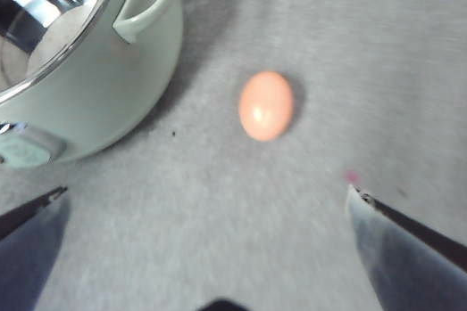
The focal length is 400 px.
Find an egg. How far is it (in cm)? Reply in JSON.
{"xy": [265, 104], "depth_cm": 31.8}
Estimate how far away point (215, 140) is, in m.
0.357
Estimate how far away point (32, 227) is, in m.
0.101
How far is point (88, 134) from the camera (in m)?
0.324
